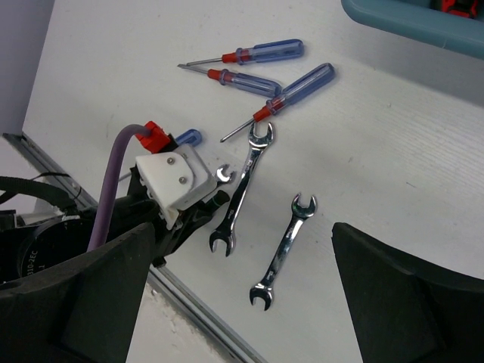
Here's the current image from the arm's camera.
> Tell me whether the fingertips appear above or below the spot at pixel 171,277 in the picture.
above
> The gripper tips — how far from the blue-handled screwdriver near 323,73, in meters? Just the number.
0.233
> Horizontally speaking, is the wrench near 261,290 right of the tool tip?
yep
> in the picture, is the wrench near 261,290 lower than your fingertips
yep
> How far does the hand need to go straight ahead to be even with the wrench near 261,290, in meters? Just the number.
0.063
